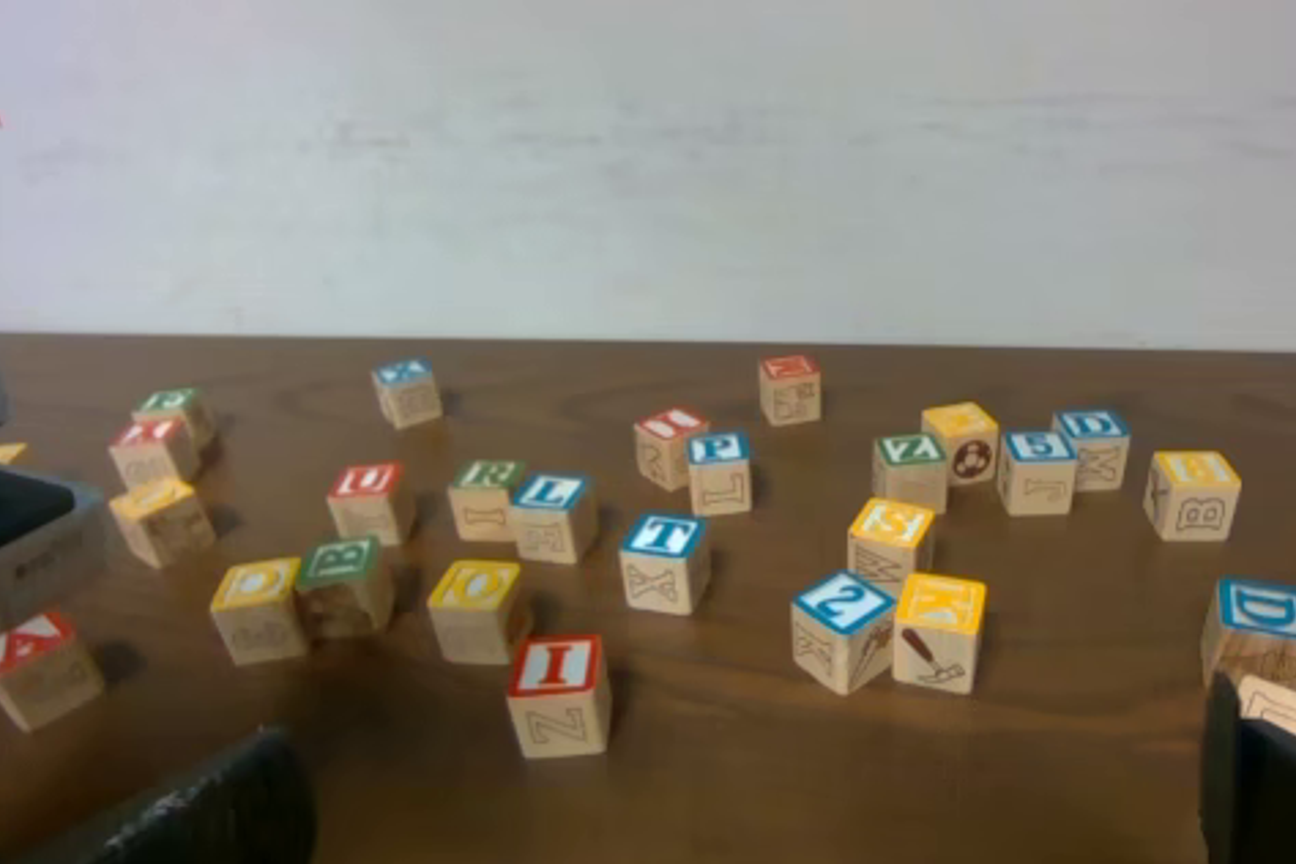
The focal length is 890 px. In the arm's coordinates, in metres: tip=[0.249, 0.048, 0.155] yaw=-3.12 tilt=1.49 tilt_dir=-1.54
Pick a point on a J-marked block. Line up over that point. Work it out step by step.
J-marked block: pixel (1261, 630)
Spot straight below the gripper: below the image
Offset right in the image ≈ 0.172 m
Offset up in the image ≈ 0.187 m
Image right, in the arm's axes = (cos(yaw), sin(yaw)) = (cos(-3.12), sin(-3.12)) = (-1.000, -0.022)
Image up, in the arm's axes = (-sin(yaw), cos(yaw)) = (0.022, -1.000)
Move = offset right · image right + offset up · image up = 0.172 · (-1.000, -0.022) + 0.187 · (0.022, -1.000) = (-0.168, -0.191) m
New position = tip + move = (0.249, 0.048) + (-0.168, -0.191) = (0.081, -0.143) m
Length of the move = √((-0.168)² + (-0.191)²) = 0.254 m
Lined up to begin with (within 0.02 m)? 0.254 ≥ 0.02, so no
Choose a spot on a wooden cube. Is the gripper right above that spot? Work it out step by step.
Wooden cube: pixel (556, 698)
Spot straight below the gripper: below the image
Offset right in the image ≈ -0.078 m
Offset up in the image ≈ 0.161 m
Image right, in the arm's axes = (cos(yaw), sin(yaw)) = (cos(-3.12), sin(-3.12)) = (-1.000, -0.022)
Image up, in the arm's axes = (-sin(yaw), cos(yaw)) = (0.022, -1.000)
Move = offset right · image right + offset up · image up = -0.078 · (-1.000, -0.022) + 0.161 · (0.022, -1.000) = (0.082, -0.159) m
New position = tip + move = (0.249, 0.048) + (0.082, -0.159) = (0.331, -0.111) m
Length of the move = √(0.082² + (-0.159)²) = 0.179 m
Lined up (within 0.02 m)? 0.179 ≥ 0.02, so no
